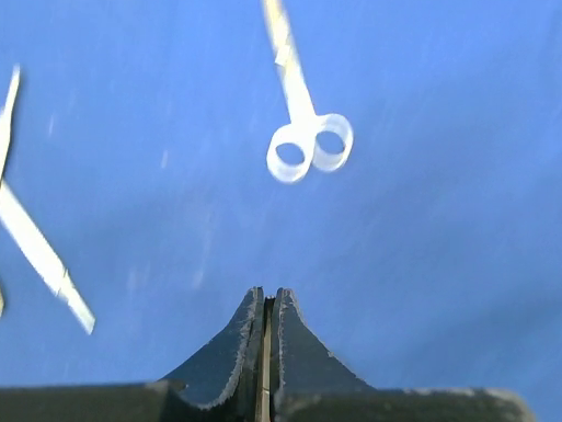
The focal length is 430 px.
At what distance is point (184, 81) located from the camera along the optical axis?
10.07 inches

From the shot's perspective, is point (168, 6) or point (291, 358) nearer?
point (291, 358)

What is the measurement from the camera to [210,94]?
0.847 feet

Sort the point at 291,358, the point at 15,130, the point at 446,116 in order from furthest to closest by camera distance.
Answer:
1. the point at 446,116
2. the point at 15,130
3. the point at 291,358

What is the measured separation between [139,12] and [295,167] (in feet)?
0.413

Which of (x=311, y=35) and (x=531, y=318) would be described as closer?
(x=311, y=35)

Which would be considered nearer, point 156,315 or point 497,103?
point 156,315

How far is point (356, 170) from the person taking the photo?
273mm

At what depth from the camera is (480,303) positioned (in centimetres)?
29.0

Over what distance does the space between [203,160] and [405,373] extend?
0.643ft

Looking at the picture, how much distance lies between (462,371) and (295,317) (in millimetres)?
237

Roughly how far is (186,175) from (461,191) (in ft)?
0.591

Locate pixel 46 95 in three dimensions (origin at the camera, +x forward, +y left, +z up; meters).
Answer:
(0.246, 0.132, 0.065)

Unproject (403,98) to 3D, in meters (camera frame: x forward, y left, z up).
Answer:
(0.274, -0.079, 0.073)

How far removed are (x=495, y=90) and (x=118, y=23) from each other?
24.0cm

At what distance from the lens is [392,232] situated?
27.9cm

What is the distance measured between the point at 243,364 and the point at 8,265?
0.225 meters

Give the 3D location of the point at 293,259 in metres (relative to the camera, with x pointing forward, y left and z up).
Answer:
(0.271, -0.008, -0.031)

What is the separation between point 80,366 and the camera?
10.14 inches

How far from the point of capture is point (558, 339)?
304mm

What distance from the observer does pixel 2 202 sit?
0.811ft

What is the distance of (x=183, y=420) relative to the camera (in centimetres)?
4.0

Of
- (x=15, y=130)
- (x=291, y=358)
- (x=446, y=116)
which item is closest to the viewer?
(x=291, y=358)
